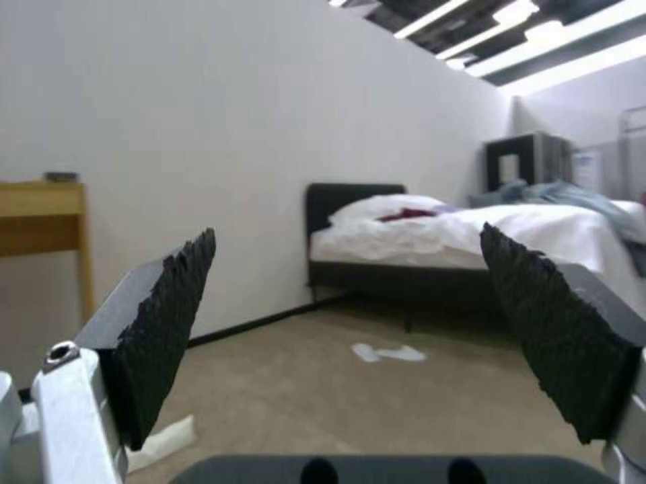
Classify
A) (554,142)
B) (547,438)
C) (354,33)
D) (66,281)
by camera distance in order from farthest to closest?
(554,142) > (354,33) > (66,281) > (547,438)

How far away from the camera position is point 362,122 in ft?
10.95

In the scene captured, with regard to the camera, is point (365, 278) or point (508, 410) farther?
point (365, 278)

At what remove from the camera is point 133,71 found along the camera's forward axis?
6.698 feet

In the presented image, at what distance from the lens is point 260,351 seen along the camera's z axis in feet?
6.78

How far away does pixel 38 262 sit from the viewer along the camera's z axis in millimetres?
1768

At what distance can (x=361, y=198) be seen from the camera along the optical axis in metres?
3.24

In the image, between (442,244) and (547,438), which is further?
(442,244)

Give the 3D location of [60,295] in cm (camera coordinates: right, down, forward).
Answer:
(-147.0, 22.1, 182.2)

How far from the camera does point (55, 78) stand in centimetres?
179.6

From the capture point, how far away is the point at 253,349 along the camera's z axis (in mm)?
2102

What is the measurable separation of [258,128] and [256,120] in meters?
0.05

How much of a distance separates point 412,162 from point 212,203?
2.44 meters

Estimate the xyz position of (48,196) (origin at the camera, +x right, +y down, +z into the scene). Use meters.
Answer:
(-1.186, -0.150, 1.402)

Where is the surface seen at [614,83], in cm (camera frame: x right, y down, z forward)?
(409.3, -168.3, 459.4)

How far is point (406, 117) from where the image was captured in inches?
149.45

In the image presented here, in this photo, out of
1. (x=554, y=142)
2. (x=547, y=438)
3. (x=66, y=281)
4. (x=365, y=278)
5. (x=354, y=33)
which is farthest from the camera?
(x=554, y=142)

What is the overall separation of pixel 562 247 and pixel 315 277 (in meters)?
1.83

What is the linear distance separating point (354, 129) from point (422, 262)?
5.260ft

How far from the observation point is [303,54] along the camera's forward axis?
289.2 cm

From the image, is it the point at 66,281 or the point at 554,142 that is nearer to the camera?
the point at 66,281

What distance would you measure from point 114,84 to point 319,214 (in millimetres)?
1646

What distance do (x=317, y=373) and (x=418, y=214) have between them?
1.22 metres
